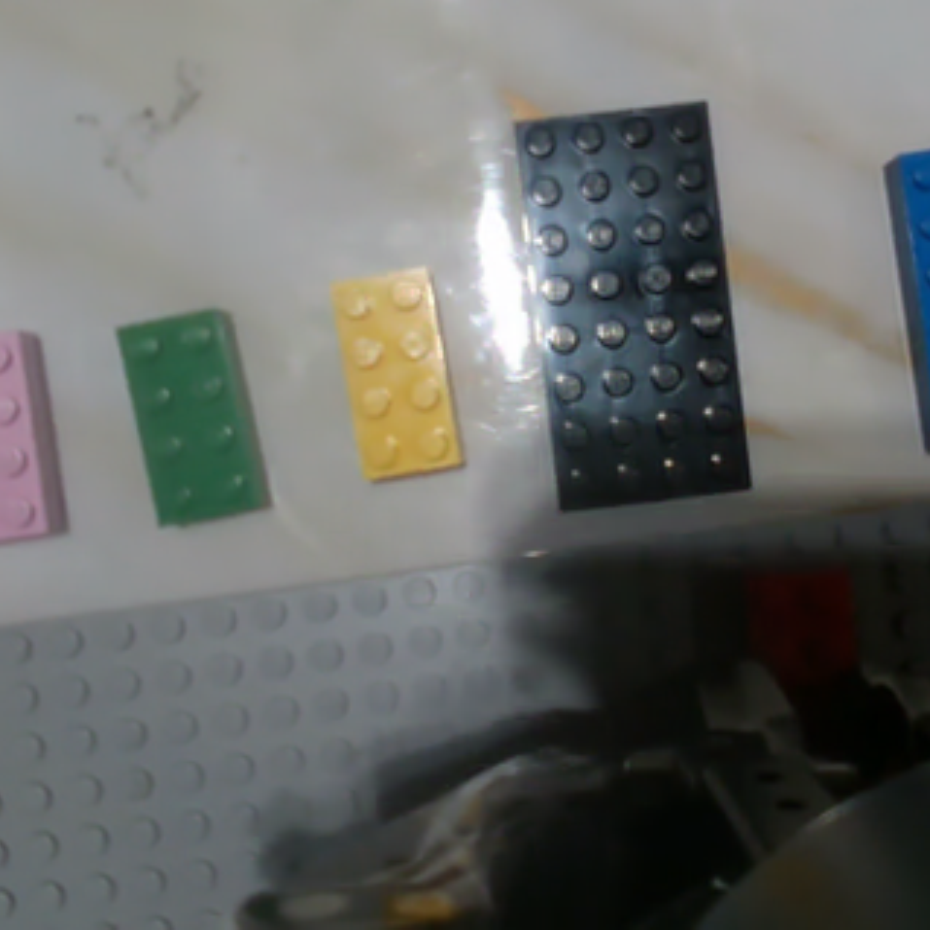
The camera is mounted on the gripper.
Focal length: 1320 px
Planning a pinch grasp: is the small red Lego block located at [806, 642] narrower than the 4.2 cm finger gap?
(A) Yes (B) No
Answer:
(A) Yes
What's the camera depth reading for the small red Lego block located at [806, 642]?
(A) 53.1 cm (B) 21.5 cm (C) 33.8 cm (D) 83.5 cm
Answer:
(B) 21.5 cm
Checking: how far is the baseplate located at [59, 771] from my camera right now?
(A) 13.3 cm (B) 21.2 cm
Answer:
(B) 21.2 cm
